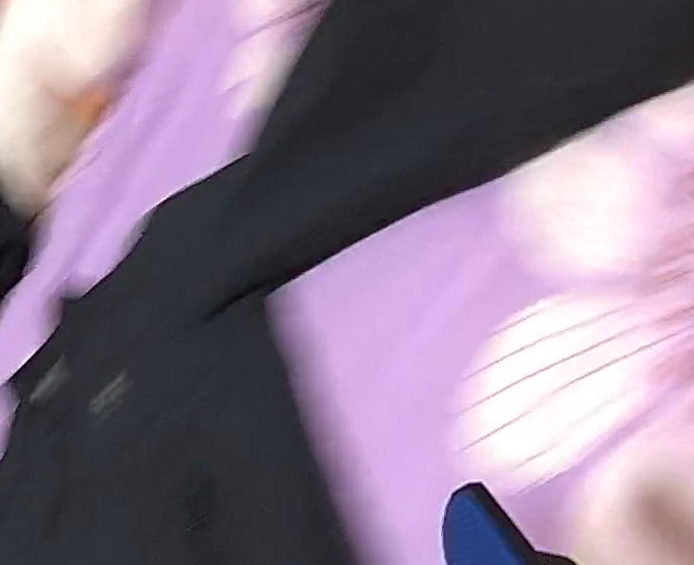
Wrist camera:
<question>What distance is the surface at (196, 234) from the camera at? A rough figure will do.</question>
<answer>It's about 49 cm away.</answer>
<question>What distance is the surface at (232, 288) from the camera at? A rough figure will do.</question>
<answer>It's about 41 cm away.</answer>
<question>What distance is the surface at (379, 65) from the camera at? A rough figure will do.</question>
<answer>It's about 33 cm away.</answer>
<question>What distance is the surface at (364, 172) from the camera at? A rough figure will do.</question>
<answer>It's about 33 cm away.</answer>
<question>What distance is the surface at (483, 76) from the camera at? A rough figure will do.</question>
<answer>It's about 29 cm away.</answer>
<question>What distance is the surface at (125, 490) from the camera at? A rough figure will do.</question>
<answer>It's about 42 cm away.</answer>
